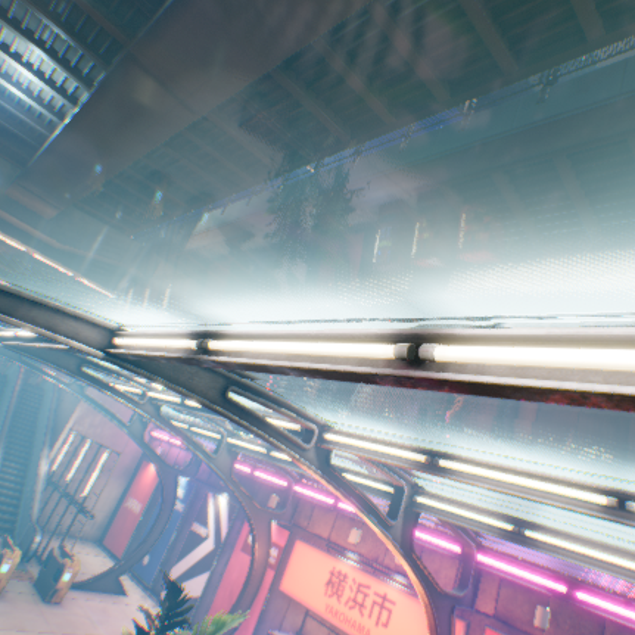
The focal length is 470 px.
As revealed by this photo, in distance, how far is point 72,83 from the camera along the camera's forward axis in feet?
55.8

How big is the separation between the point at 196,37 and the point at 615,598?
14.4 meters

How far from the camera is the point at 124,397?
1308 centimetres

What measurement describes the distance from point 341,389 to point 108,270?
28528mm

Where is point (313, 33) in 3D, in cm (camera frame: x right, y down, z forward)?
(-4, -553, 925)

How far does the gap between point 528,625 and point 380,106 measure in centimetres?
1297

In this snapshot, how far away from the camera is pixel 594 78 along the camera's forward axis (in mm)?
11238

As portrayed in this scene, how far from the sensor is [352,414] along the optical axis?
47.1 meters

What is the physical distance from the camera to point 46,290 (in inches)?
1559

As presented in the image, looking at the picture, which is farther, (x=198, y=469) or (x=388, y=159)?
(x=198, y=469)

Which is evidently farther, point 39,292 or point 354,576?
point 39,292

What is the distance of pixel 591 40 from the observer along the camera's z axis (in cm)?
848

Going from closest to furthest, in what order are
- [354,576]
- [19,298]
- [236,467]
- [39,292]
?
1. [19,298]
2. [354,576]
3. [236,467]
4. [39,292]

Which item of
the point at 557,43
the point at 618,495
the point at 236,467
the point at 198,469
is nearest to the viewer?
the point at 618,495

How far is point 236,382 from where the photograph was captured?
7.07 m

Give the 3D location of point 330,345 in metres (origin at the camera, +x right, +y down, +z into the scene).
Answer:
(0.10, 0.17, 2.89)

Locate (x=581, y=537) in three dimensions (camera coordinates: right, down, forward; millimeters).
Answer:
(4075, 3387, 6829)

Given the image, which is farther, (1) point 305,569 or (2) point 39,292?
(2) point 39,292

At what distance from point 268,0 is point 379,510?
32.2ft

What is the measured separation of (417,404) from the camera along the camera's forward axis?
42009 millimetres

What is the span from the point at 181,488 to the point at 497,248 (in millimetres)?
17891

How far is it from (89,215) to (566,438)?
32857 millimetres

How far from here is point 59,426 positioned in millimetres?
26607
